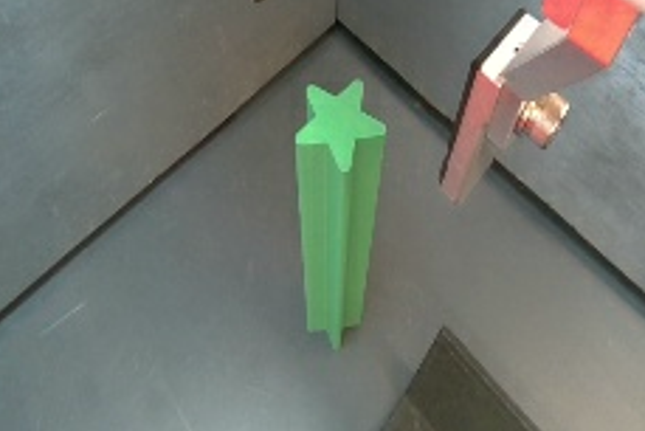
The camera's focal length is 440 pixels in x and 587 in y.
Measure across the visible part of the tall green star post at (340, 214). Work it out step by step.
Real span ≈ 3.6 cm
Opposite edges: (299, 214), (376, 214)
Apparent span = 376 - 299 = 77 px
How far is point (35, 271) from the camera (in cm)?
29.2
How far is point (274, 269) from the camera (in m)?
0.306
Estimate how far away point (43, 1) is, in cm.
29.0
